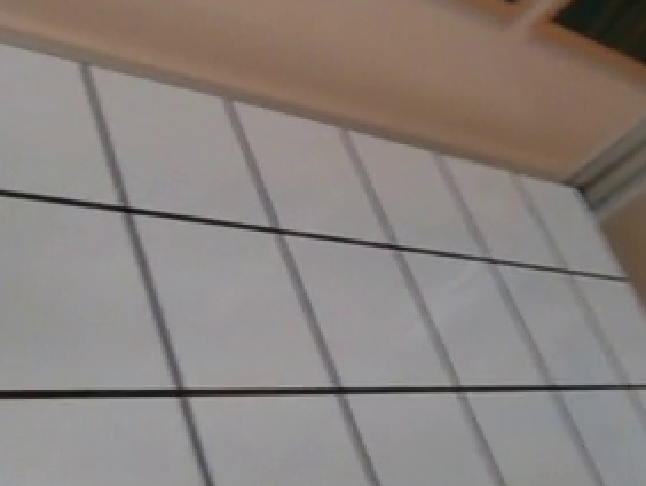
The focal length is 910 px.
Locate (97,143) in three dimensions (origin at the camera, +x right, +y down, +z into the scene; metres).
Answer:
(-0.115, -0.050, 0.456)

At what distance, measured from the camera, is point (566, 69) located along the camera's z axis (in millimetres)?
728

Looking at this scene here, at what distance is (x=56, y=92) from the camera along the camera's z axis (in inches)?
18.05

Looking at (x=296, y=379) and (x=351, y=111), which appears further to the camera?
(x=351, y=111)

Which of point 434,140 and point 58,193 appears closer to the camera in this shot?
point 58,193

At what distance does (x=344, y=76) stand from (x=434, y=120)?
0.364 ft

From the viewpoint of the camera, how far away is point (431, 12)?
61.2 centimetres

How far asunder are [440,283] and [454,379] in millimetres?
76

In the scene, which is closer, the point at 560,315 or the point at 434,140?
the point at 560,315

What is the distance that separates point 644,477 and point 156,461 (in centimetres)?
38.0

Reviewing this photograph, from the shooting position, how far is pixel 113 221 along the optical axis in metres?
0.43

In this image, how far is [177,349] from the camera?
40.9cm

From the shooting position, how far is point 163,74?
538 mm

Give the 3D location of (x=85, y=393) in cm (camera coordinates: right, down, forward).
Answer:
(-9.7, 6.2, 36.2)

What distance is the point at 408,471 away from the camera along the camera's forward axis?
0.46 m

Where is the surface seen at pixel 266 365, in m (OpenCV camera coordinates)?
(-0.028, 0.060, 0.441)

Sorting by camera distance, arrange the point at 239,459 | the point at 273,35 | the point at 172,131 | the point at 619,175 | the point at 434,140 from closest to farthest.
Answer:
the point at 239,459 < the point at 172,131 < the point at 273,35 < the point at 434,140 < the point at 619,175

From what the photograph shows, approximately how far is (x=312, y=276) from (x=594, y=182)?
0.46 metres

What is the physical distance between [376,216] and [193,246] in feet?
0.54

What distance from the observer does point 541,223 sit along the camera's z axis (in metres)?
0.74

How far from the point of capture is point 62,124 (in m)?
0.45

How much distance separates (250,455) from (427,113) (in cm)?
37.9

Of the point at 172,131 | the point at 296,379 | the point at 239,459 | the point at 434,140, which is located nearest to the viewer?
the point at 239,459
